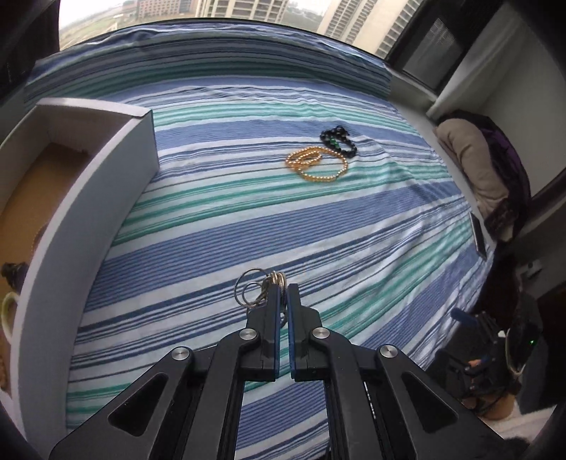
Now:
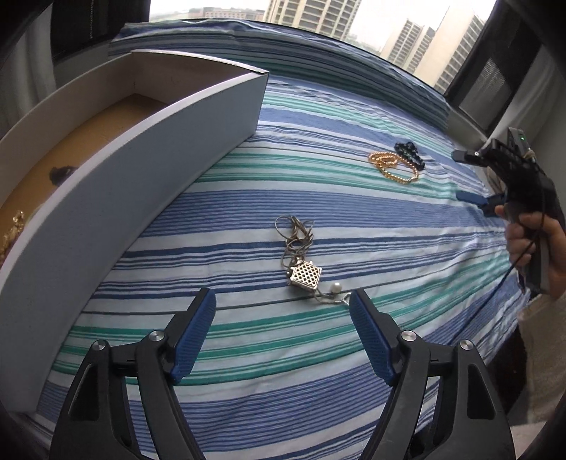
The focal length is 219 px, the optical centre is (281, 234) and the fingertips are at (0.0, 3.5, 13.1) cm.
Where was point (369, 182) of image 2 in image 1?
[285, 194]
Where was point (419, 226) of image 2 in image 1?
[346, 230]
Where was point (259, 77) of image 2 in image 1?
[141, 121]
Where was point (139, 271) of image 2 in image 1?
[94, 342]
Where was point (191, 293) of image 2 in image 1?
[135, 353]
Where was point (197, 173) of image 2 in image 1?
[112, 236]
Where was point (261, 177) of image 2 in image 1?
[167, 225]
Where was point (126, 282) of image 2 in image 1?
[89, 352]
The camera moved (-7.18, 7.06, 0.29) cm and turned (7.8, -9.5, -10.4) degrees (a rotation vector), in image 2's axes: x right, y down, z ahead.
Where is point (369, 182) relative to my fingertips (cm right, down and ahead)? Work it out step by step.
Match in image 1: (285, 194)
Lens distortion: too large to triangulate
Depth ≈ 30.9 cm
Right of the camera ≈ 13.5 cm
Down from the camera ≈ -7.9 cm
Offset = (right, down, depth) - fingertips = (13.5, -7.9, 30.9) - (0.0, 3.5, 13.1) = (13.5, -11.4, 17.8) cm
Is that point where the fingertips would close? no
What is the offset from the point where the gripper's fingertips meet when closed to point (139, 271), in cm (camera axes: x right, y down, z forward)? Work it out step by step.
Match in image 1: (94, 342)
Lens distortion: too large to triangulate
Depth ≈ 16.6 cm
Right of the camera ≈ -12.8 cm
Down from the camera ≈ 3.4 cm
Offset = (right, down, depth) - fingertips = (-12.8, 3.4, 16.6) - (0.0, 3.5, 13.1) = (-12.8, -0.1, 3.5) cm
Is that point where the fingertips would close? no
